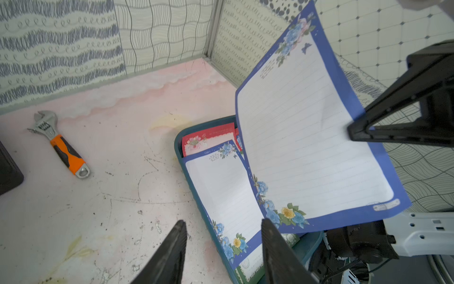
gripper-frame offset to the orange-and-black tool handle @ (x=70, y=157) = left: 32.4 cm, down: 9.7 cm and forward: 22.0 cm
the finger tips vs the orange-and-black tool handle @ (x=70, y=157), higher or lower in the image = lower
